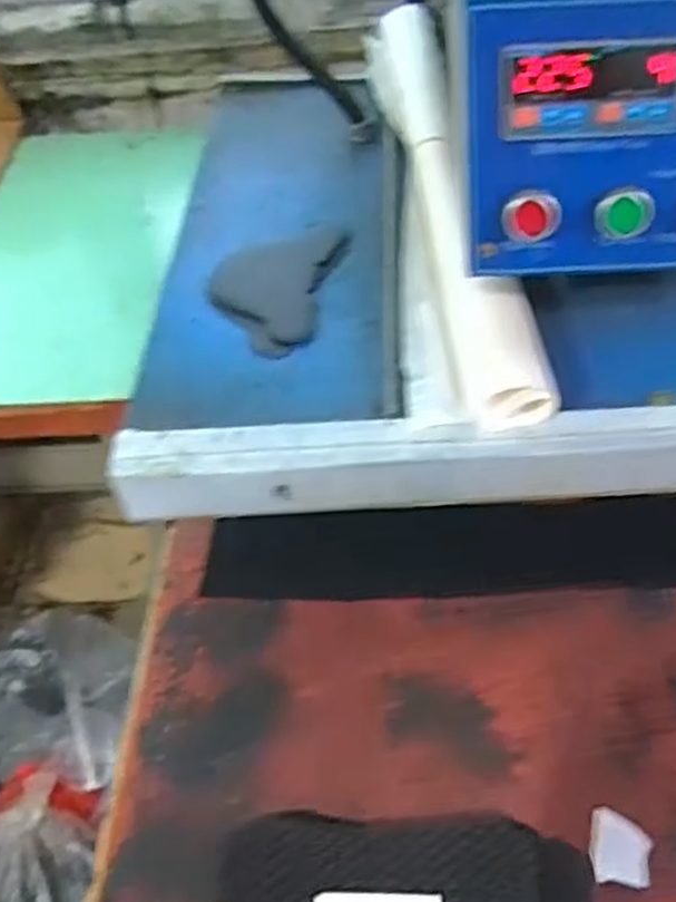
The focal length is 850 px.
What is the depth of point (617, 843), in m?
0.49
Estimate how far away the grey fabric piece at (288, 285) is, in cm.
65.1
